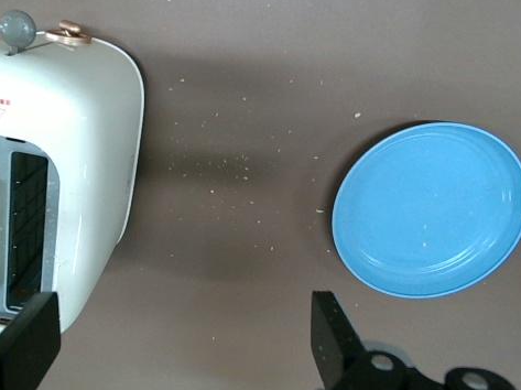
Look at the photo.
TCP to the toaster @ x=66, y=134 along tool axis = 4.5 in
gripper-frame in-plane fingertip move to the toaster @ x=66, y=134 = left 3.3 in, then up 2.2 in
